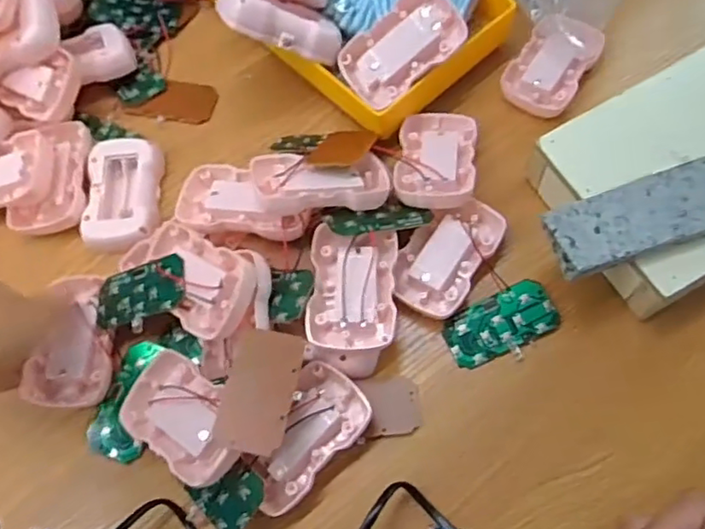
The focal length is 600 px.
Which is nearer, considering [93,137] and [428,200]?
[428,200]

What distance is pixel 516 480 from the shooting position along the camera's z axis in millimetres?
359

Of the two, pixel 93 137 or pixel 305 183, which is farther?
pixel 93 137

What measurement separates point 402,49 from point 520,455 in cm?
29.3

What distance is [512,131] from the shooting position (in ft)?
1.53

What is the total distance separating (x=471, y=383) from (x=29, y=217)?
34.2 centimetres

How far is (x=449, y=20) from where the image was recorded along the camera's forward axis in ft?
1.44

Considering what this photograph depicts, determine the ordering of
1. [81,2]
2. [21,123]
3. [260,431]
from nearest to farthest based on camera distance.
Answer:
[260,431] < [21,123] < [81,2]

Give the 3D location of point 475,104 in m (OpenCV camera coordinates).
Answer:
(0.098, -0.126, 0.477)

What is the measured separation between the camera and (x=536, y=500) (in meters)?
0.35

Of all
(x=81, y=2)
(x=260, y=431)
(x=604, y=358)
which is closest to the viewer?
(x=260, y=431)

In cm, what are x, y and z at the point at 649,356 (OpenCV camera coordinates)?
(19.7, 6.1, 38.3)

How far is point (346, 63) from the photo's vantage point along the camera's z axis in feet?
1.50

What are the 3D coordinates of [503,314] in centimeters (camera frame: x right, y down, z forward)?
(10.2, 3.4, 39.6)

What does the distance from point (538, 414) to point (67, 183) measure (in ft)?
1.21

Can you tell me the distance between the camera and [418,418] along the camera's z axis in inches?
14.83

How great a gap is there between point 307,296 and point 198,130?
193 mm

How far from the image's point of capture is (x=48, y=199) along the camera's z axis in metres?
0.45

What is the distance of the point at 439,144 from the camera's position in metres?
0.44

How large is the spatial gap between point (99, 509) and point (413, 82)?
14.29 inches

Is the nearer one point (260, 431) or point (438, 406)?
point (260, 431)

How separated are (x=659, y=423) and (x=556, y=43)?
0.29m

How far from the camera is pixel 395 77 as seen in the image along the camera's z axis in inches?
17.61
